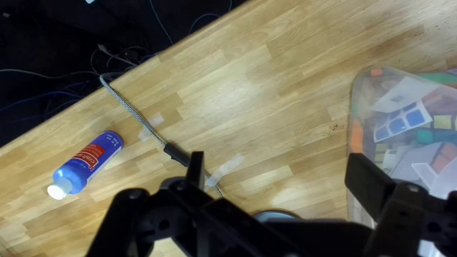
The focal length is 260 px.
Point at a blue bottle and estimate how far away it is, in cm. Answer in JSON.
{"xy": [72, 177], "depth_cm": 41.0}
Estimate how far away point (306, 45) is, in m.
0.41
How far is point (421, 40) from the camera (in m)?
0.39
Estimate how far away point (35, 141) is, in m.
0.56
